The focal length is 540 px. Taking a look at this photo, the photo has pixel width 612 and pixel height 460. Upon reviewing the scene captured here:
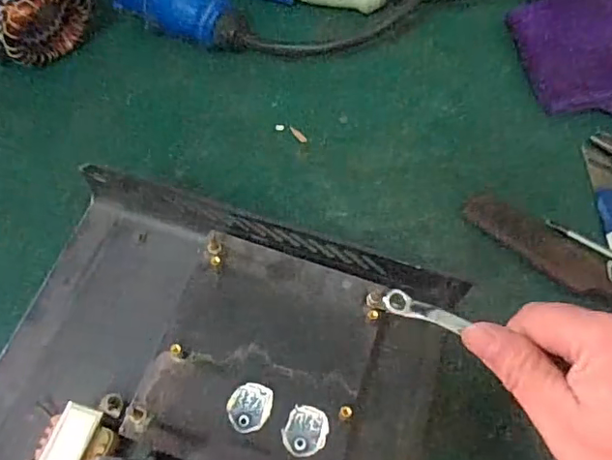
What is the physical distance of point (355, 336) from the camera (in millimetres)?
270

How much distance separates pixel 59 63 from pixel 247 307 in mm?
337

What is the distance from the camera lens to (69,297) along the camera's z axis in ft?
0.994

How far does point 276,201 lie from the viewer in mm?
379

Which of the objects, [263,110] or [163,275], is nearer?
[163,275]

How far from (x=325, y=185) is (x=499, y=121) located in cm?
15.2

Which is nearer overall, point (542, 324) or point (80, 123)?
point (542, 324)

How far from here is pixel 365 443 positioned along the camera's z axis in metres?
0.277

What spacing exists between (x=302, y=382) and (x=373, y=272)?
7.4cm

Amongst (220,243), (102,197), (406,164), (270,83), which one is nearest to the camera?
(220,243)

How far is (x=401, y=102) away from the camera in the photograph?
1.438 ft

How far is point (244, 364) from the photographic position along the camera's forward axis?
26.2 centimetres

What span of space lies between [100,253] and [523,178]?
0.291 meters

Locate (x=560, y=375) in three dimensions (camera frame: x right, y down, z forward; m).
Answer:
(0.104, 0.059, 0.229)

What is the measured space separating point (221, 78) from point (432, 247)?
233 mm

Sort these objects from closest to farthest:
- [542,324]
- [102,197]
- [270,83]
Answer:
1. [542,324]
2. [102,197]
3. [270,83]

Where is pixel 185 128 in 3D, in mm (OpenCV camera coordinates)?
(-97, -81, 424)

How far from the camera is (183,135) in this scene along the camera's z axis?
1.376 feet

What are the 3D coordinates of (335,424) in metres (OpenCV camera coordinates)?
(0.013, 0.089, 0.251)

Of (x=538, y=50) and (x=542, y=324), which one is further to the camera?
(x=538, y=50)

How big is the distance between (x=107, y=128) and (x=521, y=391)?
346 millimetres

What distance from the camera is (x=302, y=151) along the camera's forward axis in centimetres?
41.0

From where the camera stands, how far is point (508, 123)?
42.6cm
